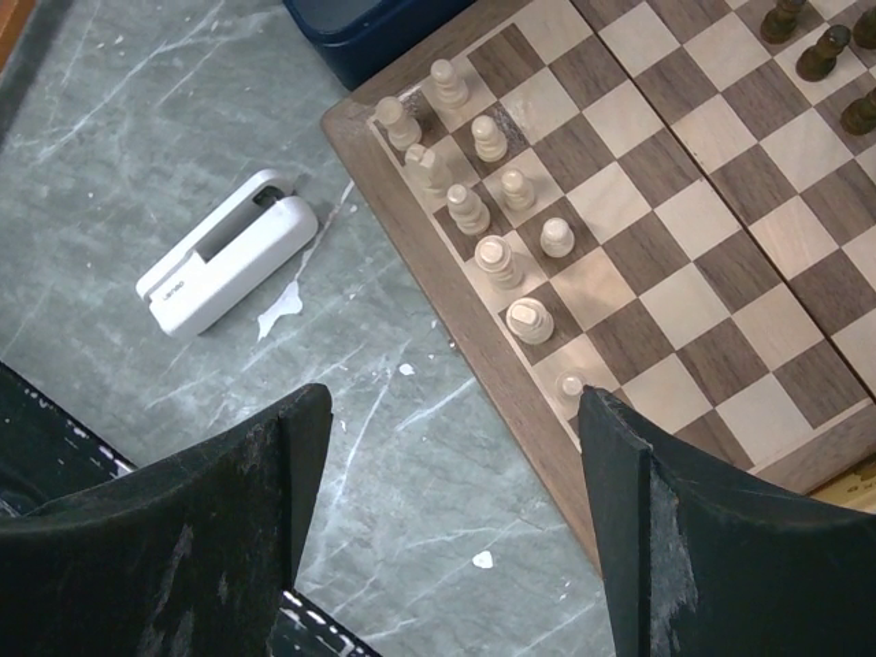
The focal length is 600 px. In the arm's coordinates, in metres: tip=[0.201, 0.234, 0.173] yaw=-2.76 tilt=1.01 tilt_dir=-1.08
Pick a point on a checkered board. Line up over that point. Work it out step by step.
Checkered board: at (685, 329)
Spot straight below the gripper: (515, 401)
Gap right in the picture ≈ 0.080 m
Gap up in the picture ≈ 0.033 m
Picture right, in the arm's axes = (cos(yaw), sin(yaw)) = (cos(-2.76), sin(-2.76)) = (-0.928, -0.372)
Picture up, in the arm's axes = (-sin(yaw), cos(yaw)) = (0.372, -0.928)
Move = gap right × picture right + gap up × picture up = 0.080 × (-0.928, -0.372) + 0.033 × (0.372, -0.928) = (-0.062, -0.060) m
Target = tip + move = (0.201, 0.234) + (-0.062, -0.060) = (0.139, 0.174) m
Length of the move = √((-0.062)² + (-0.060)²) = 0.086 m
Already lined up (within 0.02 m)? 0.086 ≥ 0.02, so no
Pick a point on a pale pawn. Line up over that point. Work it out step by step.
Pale pawn: at (403, 129)
Spot straight below the gripper: (515, 401)
Gap right in the picture ≈ -0.053 m
Gap up in the picture ≈ 0.134 m
Picture right, in the arm's axes = (cos(yaw), sin(yaw)) = (cos(-2.76), sin(-2.76)) = (-0.928, -0.372)
Picture up, in the arm's axes = (-sin(yaw), cos(yaw)) = (0.372, -0.928)
Move = gap right × picture right + gap up × picture up = -0.053 × (-0.928, -0.372) + 0.134 × (0.372, -0.928) = (0.099, -0.105) m
Target = tip + move = (0.201, 0.234) + (0.099, -0.105) = (0.300, 0.129) m
Length of the move = √(0.099² + (-0.105)²) = 0.144 m
Already lined up (within 0.02 m)? 0.144 ≥ 0.02, so no
